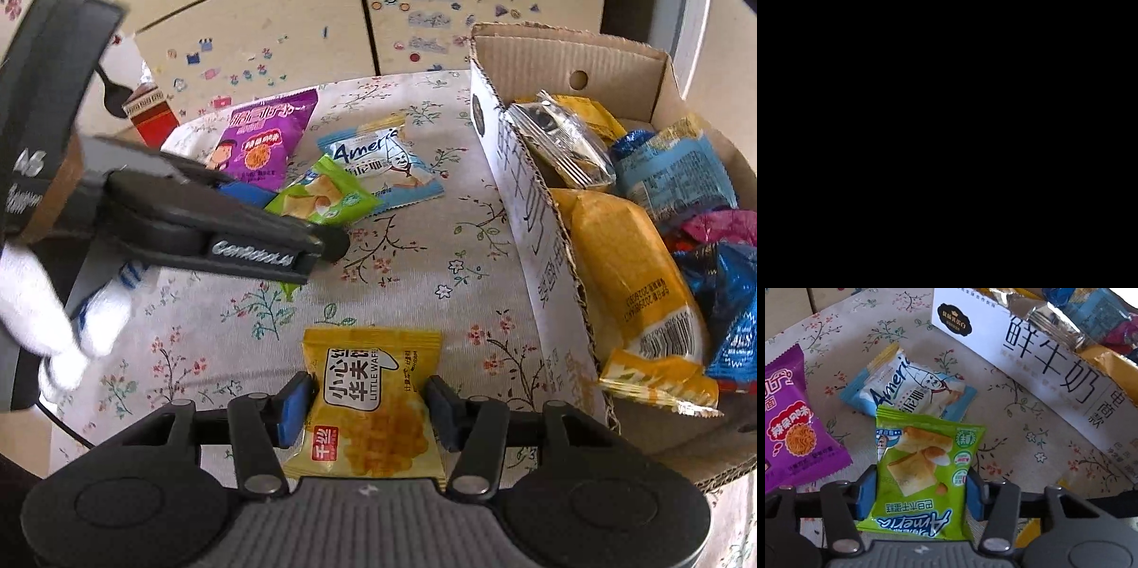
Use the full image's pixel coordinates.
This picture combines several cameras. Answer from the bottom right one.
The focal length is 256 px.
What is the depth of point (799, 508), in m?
0.08
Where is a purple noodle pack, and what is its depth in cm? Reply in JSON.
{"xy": [777, 427], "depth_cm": 15.5}
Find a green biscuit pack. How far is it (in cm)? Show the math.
Pixel: (920, 464)
Edge pixels: (914, 534), (934, 417)
Span in pixels = sqrt((934 - 914)**2 + (534 - 417)**2) = 119 px
Physical span ~ 6.9 cm
Depth = focal length * physical span / span in pixels = 256 * 6.9 / 119 = 14.8 cm
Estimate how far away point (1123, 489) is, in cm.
16.0
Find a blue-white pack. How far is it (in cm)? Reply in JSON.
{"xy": [914, 385], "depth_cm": 19.9}
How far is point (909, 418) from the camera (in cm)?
15.4
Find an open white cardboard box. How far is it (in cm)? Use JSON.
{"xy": [1044, 351], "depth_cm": 17.3}
